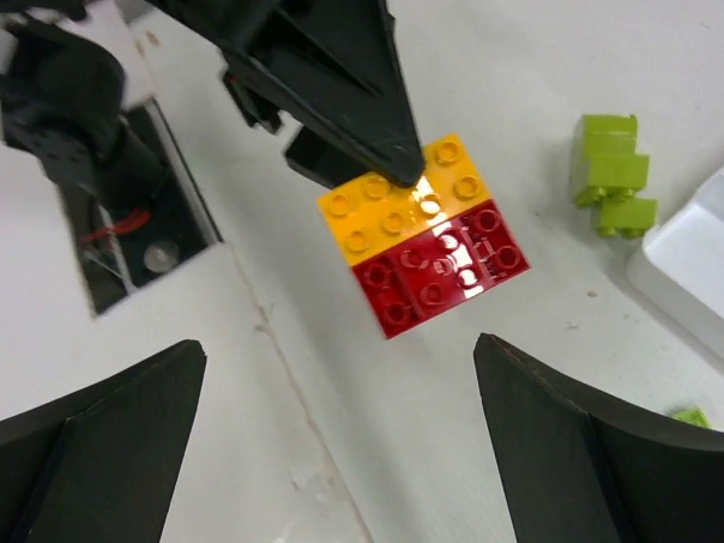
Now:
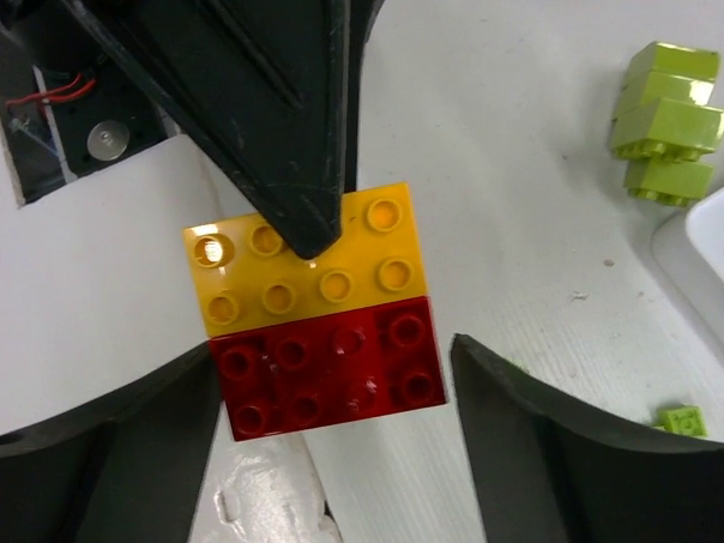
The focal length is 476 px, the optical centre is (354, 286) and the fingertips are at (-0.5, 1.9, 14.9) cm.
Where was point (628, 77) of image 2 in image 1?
[574, 143]
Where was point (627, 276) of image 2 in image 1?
[611, 303]
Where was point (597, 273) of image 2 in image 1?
[584, 304]
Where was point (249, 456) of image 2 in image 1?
[299, 512]
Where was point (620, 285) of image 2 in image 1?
[606, 312]
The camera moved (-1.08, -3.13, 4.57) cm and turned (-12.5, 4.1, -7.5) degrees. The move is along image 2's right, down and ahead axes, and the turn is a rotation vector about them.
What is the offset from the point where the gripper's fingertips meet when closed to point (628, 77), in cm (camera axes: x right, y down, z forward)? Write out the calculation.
Match in image 1: (574, 143)
Lens distortion: small
Corrected for the turn = (574, 143) rotated by (12.5, -4.1, 7.5) degrees = (575, 58)
Parallax in x = 575 - 628 = -53 px
Pixels from centre = 575 - 354 = 221 px
Depth = (focal length * move right - pixels from centre * move ahead) / parallax = (476 * (-1.08) - 221 * 4.57) / (-53) = (-514.08 - 1009.97) / (-53) = -1524.05 / (-53) = 28.8 cm
Right of the camera ≈ 16.9 cm
Down from the camera ≈ -12.8 cm
Offset = (right, down, depth) - fingertips = (16.9, -12.8, 28.8) - (-0.5, 1.9, 14.9) = (17.4, -14.7, 13.9) cm
Between the fingers? no
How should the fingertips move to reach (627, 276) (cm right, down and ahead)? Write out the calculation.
Match in image 1: (611, 303)
Lens distortion: small
Corrected for the turn = (611, 303) rotated by (12.5, -4.1, 7.5) degrees = (573, 230)
Parallax in x = 573 - 627 = -54 px
Pixels from centre = 573 - 354 = 219 px
Depth = (focal length * move right - pixels from centre * move ahead) / parallax = (476 * (-1.08) - 219 * 4.57) / (-54) = (-514.08 - 1000.83) / (-54) = -1514.91 / (-54) = 28.1 cm
Right of the camera = (x - centre x) * depth / focal length = (627 - 354) * 28.1 / 476 = 16.1 cm
Down from the camera = (y - centre y) * depth / focal length = (276 - 286) * 28.1 / 476 = -0.6 cm
Offset = (right, down, depth) - fingertips = (16.1, -0.6, 28.1) - (-0.5, 1.9, 14.9) = (16.6, -2.5, 13.2) cm
Between the fingers? no
